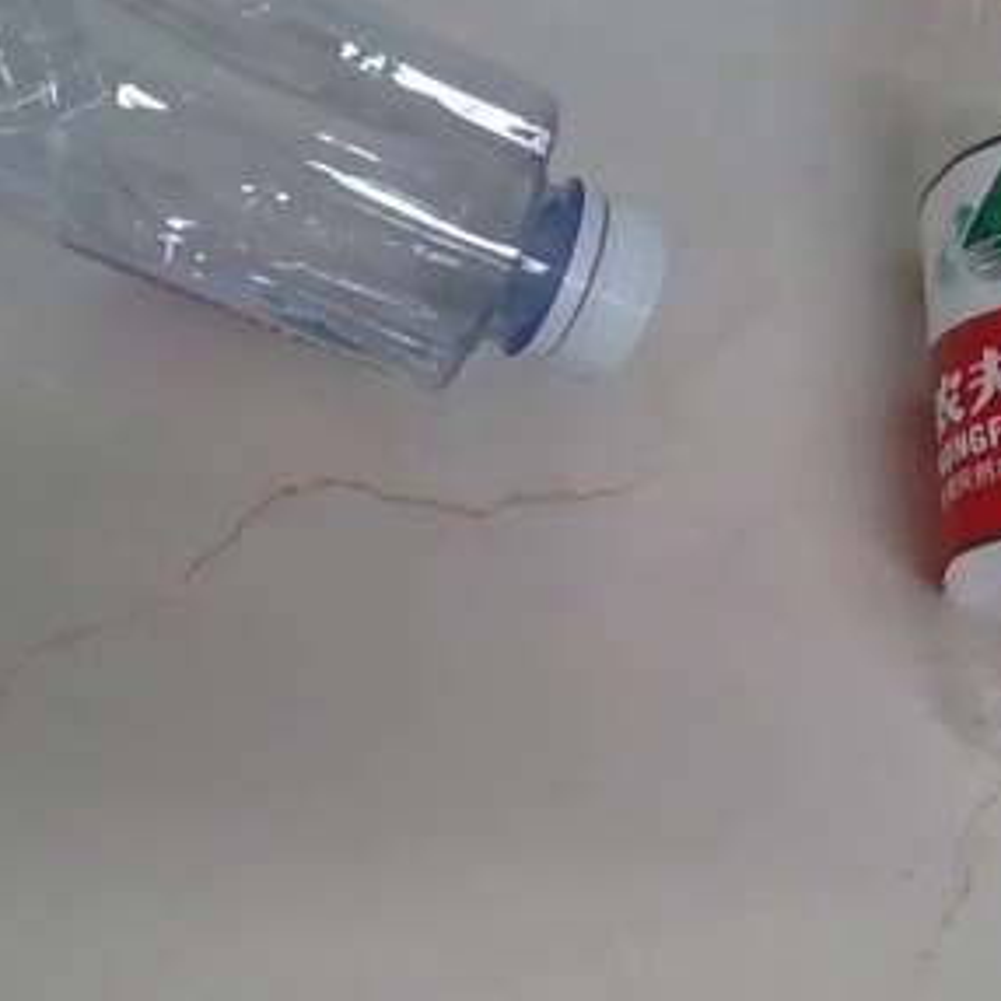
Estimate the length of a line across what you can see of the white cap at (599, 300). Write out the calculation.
Actual size ~ 2.9 cm
Opposite edges: (571, 369), (635, 213)
Size in the image = sqrt((635 - 571)**2 + (369 - 213)**2) = 169 px
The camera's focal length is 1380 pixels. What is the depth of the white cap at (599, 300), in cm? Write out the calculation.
Distance from the camera = focal length * actual size / size in the image = 1380 * 2.9 / 169 = 23.7 cm
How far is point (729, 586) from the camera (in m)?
0.280
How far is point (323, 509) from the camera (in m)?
0.250
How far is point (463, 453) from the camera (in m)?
0.265
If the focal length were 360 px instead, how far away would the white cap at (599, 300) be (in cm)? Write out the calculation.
Distance from the camera = focal length * actual size / size in the image = 360 * 2.9 / 169 = 6.2 cm
